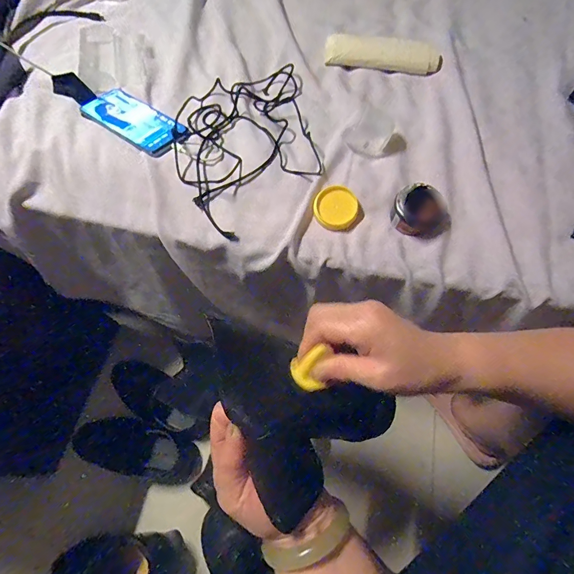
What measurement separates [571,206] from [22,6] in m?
0.974

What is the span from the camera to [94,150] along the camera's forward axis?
48.0 cm

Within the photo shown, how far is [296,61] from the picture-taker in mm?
559

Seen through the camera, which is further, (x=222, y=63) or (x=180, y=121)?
(x=222, y=63)

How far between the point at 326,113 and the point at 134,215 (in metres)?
0.315

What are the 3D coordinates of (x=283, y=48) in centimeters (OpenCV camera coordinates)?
(-0.6, -39.8, 58.0)

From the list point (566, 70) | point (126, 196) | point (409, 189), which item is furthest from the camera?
point (566, 70)

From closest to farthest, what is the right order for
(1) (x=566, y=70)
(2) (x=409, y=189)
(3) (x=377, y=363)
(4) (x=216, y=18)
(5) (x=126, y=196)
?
(3) (x=377, y=363)
(2) (x=409, y=189)
(5) (x=126, y=196)
(1) (x=566, y=70)
(4) (x=216, y=18)

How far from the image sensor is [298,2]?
25.37 inches

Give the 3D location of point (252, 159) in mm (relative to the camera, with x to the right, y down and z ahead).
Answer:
(-48, -174, 475)

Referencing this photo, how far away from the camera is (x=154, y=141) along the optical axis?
489mm

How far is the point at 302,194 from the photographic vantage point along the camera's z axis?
1.480 feet

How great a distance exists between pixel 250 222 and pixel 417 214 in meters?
0.210

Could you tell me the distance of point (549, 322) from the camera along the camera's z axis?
41.8 cm

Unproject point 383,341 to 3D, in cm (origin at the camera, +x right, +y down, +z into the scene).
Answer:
(7.2, 4.0, 25.8)

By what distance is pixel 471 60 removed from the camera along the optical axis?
22.05 inches

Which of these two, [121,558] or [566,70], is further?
[121,558]

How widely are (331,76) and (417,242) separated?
0.324m

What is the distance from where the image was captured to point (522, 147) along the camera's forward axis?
468 millimetres

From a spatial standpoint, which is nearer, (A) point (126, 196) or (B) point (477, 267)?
(B) point (477, 267)

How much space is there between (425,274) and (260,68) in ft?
1.392

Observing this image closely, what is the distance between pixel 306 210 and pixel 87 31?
0.538 m

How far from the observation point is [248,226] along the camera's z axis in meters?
0.454
